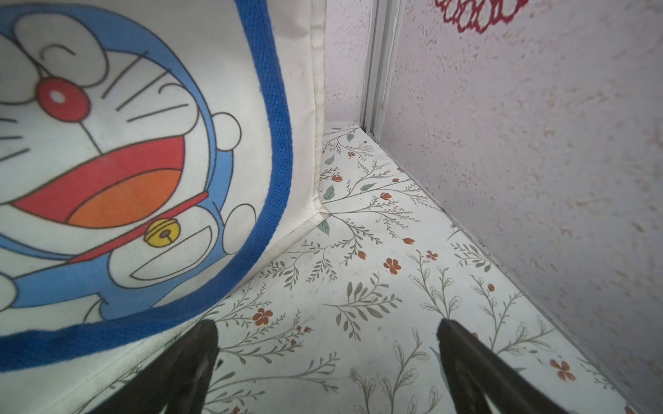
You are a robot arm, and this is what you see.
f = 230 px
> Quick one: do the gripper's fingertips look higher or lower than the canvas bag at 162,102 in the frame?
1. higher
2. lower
2
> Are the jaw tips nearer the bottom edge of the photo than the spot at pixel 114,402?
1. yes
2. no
2
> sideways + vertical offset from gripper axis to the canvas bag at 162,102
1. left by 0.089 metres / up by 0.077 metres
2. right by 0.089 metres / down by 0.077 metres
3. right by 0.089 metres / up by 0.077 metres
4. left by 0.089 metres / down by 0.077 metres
1
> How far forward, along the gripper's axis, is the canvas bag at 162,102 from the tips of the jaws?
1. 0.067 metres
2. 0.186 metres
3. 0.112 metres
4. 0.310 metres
1
